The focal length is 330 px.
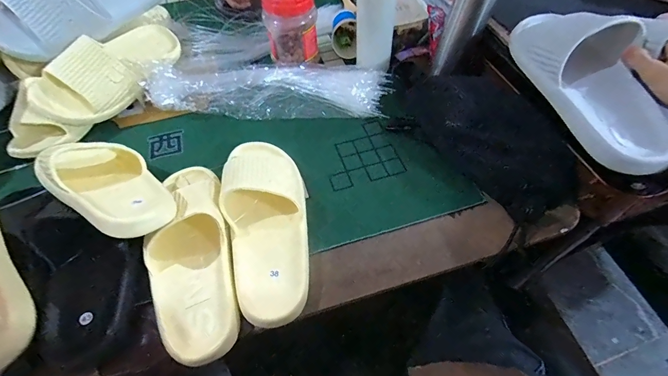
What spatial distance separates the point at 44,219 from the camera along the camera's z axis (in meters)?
0.380

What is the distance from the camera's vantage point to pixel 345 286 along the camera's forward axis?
0.401 meters

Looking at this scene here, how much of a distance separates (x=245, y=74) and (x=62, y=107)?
29.8 centimetres

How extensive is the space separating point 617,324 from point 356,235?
1.108m

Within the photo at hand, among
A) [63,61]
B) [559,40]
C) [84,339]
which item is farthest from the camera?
[63,61]

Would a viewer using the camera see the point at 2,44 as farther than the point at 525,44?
Yes

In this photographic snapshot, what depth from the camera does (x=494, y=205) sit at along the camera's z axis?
0.456 m

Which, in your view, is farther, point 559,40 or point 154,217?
point 559,40

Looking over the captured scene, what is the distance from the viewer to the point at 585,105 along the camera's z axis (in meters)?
0.384

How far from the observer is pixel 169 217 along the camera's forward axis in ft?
1.244

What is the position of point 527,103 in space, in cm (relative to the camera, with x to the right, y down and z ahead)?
(30.2, -13.2, 51.2)

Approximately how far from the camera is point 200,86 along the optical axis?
0.578m

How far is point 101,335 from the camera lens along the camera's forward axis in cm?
36.6

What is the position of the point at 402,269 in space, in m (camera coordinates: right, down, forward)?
(0.087, 0.104, 0.415)

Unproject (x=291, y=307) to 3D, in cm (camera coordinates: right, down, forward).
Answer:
(-4.9, 13.5, 37.1)

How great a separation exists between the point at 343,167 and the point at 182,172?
9.28 inches

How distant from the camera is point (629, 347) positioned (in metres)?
1.008

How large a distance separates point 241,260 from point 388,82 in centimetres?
40.2

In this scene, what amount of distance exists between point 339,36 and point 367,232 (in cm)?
45.5

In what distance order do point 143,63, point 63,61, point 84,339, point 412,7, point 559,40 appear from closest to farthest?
point 84,339, point 559,40, point 63,61, point 143,63, point 412,7

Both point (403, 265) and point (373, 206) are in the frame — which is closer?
point (403, 265)

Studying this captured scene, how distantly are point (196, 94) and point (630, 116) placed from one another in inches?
24.38

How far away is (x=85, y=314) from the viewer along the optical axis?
1.213ft
